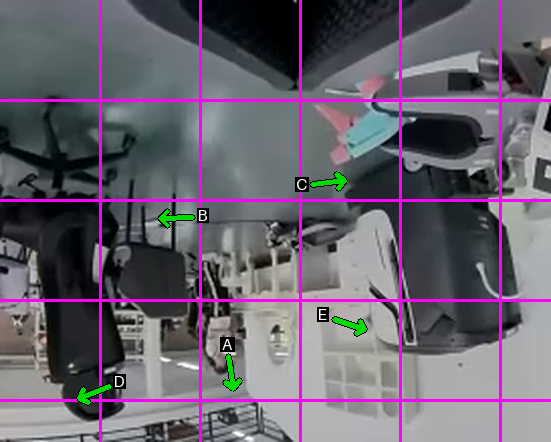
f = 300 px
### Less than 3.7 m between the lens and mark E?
yes

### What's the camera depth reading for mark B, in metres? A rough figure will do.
about 2.5 m

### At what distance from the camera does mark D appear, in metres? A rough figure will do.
about 0.9 m

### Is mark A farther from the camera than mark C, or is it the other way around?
mark A

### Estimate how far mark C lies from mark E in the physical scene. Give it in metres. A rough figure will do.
about 1.8 m

